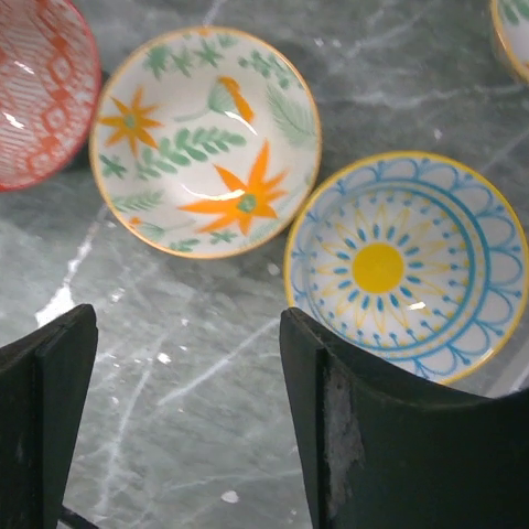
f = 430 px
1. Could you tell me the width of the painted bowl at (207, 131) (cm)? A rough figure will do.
12 cm
